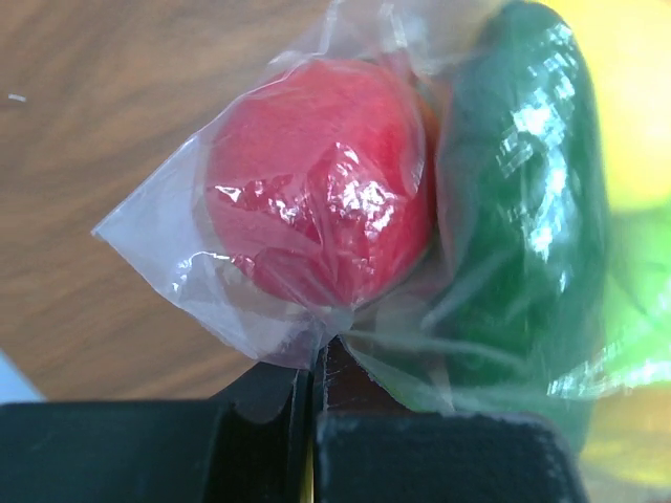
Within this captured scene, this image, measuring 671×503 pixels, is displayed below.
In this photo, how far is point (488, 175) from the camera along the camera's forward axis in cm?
12.1

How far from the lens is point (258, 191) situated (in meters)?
0.10

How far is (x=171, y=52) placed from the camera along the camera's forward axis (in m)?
0.16

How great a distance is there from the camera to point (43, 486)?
3.0 centimetres

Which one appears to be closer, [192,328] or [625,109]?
[625,109]

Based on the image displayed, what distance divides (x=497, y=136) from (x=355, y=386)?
84 mm

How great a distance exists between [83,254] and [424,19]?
0.588ft

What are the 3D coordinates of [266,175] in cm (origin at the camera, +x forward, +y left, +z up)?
(10.3, 1.9, 2.0)

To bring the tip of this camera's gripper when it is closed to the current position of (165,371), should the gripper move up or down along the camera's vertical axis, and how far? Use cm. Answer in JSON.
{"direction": "down", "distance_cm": 3.7}

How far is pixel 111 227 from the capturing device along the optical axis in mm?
181

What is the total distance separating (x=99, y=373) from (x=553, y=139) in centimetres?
23.7

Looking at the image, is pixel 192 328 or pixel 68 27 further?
pixel 192 328

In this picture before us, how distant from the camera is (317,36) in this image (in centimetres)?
15.2

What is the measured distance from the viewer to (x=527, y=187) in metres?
0.12

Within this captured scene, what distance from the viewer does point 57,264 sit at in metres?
0.19

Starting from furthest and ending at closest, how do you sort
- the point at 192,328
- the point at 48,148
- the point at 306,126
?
the point at 192,328
the point at 48,148
the point at 306,126

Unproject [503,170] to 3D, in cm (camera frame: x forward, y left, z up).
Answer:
(12.1, -4.8, 2.5)

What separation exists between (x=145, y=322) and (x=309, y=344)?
131 millimetres

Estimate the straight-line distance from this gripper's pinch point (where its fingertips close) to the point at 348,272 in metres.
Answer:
0.05

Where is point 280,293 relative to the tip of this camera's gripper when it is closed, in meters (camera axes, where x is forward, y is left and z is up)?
(-0.038, 0.008, 0.014)

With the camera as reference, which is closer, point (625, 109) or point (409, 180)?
point (409, 180)

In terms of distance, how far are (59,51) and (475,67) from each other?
158 mm

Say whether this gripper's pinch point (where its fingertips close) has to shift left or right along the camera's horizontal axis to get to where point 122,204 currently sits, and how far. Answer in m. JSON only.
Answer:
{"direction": "left", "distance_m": 0.090}

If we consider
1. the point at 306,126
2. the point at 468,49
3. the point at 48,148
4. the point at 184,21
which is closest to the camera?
the point at 306,126

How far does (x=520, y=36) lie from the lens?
0.12m

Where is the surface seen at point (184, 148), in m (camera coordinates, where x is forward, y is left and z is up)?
(0.167, 0.065, 0.044)
